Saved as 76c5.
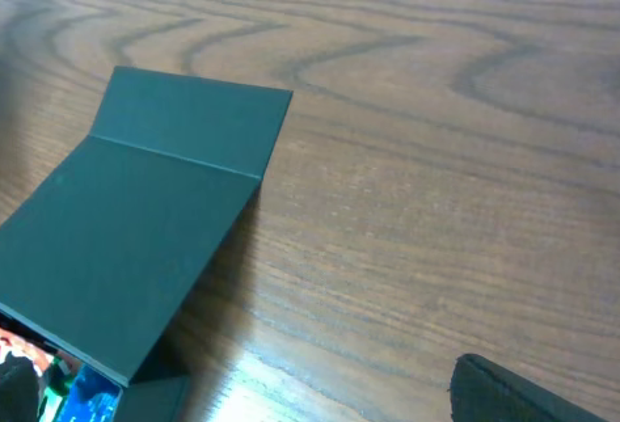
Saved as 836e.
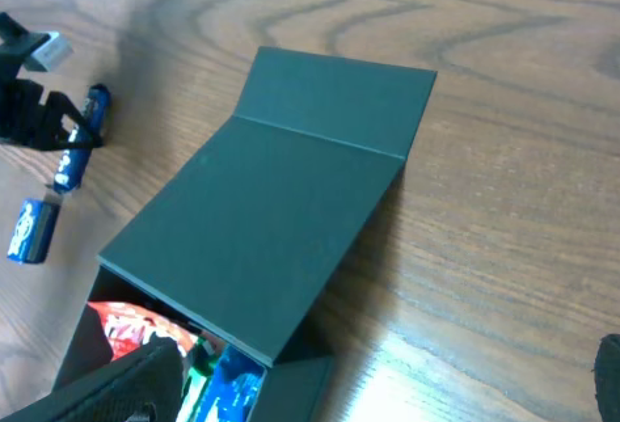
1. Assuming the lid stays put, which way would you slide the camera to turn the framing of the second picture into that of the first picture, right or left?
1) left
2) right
2)
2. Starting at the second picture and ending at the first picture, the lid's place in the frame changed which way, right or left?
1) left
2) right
1)
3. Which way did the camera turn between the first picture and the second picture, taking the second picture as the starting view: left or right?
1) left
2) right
2)
